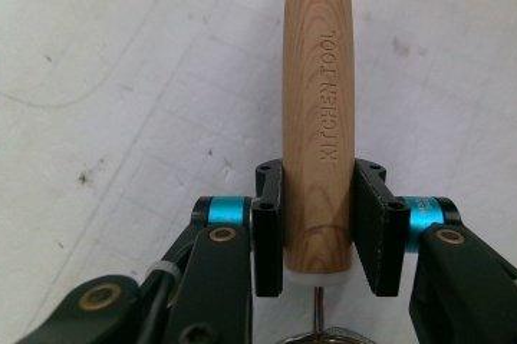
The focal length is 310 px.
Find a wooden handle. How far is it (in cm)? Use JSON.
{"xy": [318, 33], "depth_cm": 8.6}
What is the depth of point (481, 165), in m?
0.13
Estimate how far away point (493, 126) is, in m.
0.13
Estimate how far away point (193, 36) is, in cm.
14.2
